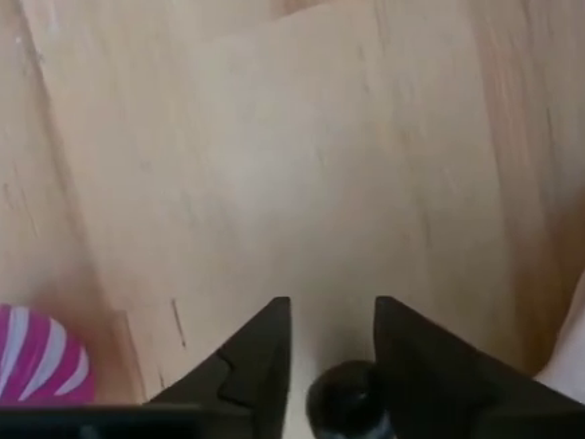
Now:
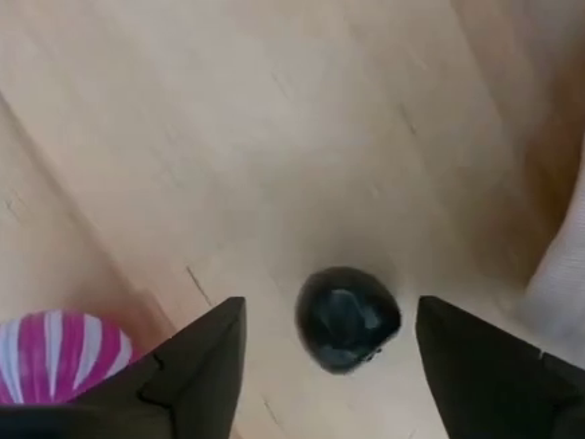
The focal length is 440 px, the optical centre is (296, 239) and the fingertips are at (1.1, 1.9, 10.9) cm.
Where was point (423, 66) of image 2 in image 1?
[453, 187]
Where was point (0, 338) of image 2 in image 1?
out of view
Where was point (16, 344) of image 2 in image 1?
out of view
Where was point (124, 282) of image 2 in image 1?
[101, 298]
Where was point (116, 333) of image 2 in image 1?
[77, 349]
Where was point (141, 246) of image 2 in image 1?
[132, 267]
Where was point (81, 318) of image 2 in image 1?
[48, 323]
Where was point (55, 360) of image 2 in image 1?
[11, 361]
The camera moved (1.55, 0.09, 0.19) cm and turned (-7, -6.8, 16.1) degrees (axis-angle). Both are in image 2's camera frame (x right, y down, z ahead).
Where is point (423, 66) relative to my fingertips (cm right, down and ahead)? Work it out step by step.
Match in image 1: (453, 187)
Lens distortion: small
With the camera's turn undone = (453, 187) rotated by (7, 6.8, -16.1) degrees = (489, 75)
Parallax in x = 489 − 423 = 66 px
Pixels from centre = 489 − 296 = 193 px
Depth = (focal length × move right − pixels from centre × move ahead) / parallax = (440 × 1.55 − 193 × 0.19) / 66 = (682 − 36.67) / 66 = 645.33 / 66 = 9.8 cm
Right of the camera = (x − centre x) × depth / focal length = (423 − 296) × 9.8 / 440 = 2.8 cm
Down from the camera = (y − centre y) × depth / focal length = (66 − 239) × 9.8 / 440 = -3.9 cm
Offset = (right, down, depth) − fingertips = (2.8, -3.9, 9.8) − (1.1, 1.9, 10.9) = (1.7, -5.8, -1.1) cm
Between the fingers? no
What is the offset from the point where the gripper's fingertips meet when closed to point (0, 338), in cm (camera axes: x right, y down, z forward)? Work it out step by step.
Match in image 1: out of view, so can't triangulate
Depth by eye ≈ 11.1 cm
Right of the camera = (x − centre x) × depth / focal length = (0 − 296) × 11.1 / 440 = -7.5 cm
Down from the camera = (y − centre y) × depth / focal length = (338 − 239) × 11.1 / 440 = 2.5 cm
Offset = (right, down, depth) − fingertips = (-7.5, 2.5, 11.1) − (1.1, 1.9, 10.9) = (-8.6, 0.6, 0.2) cm
Between the fingers? no
